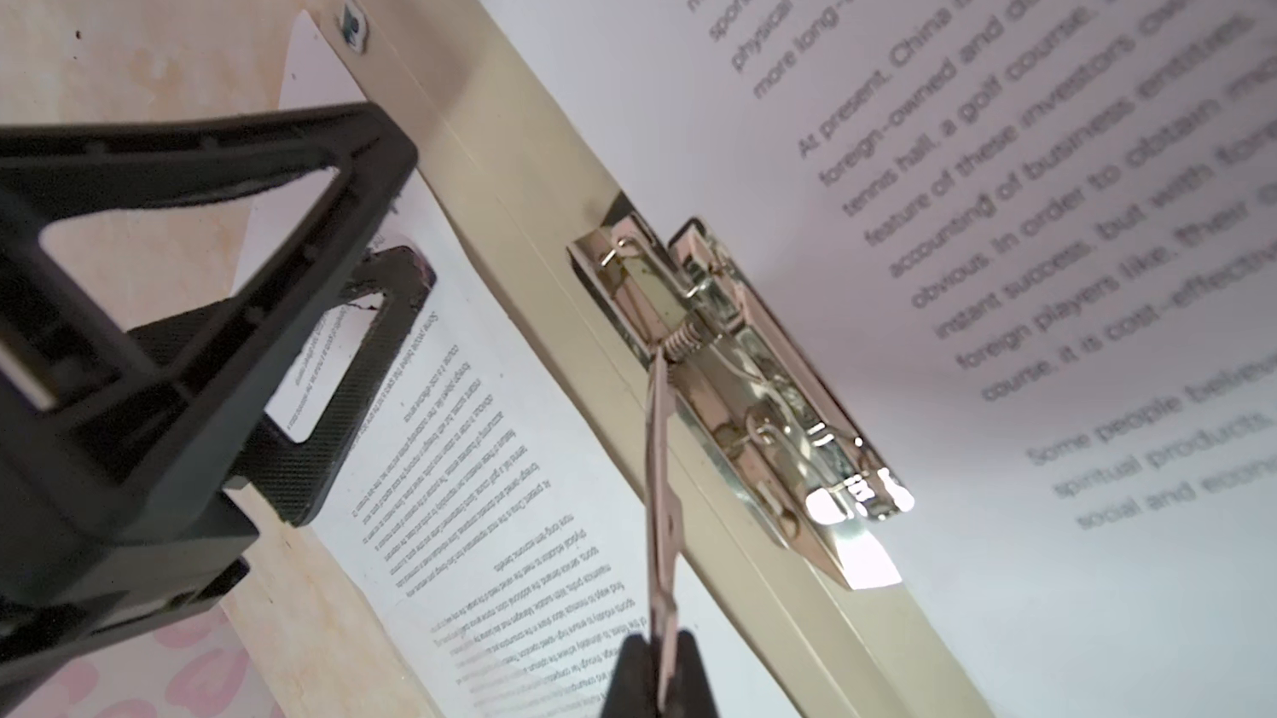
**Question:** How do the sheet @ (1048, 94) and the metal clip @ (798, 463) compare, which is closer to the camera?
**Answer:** sheet

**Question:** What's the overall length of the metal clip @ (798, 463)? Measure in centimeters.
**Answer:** 10.2

